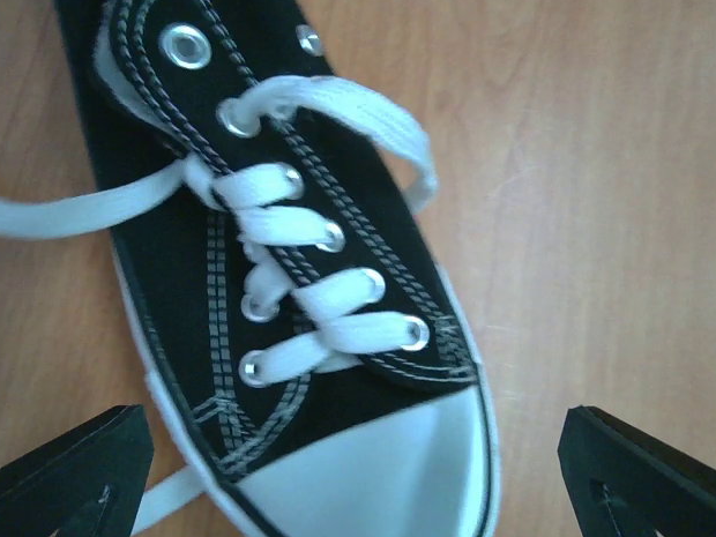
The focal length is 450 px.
**Identify whichever of the spot at pixel (x=528, y=218) and the spot at pixel (x=221, y=147) lies farther from the camera.**
I think the spot at pixel (x=528, y=218).

**Give the depth of the spot at pixel (x=128, y=512) relative to the camera. Measure in centimeters.**
Approximately 8.6 cm.

**Which is closest to the camera between the spot at pixel (x=38, y=17) and the spot at pixel (x=267, y=223)?**
The spot at pixel (x=267, y=223), I think.

**Tell me the distance from the camera to the spot at pixel (x=57, y=131). Measure in centimeters.**
Depth: 14.7 cm.

**Please tell me the depth of the spot at pixel (x=539, y=416) as seen from the camera. Measure in centimeters.**
About 16.2 cm from the camera.

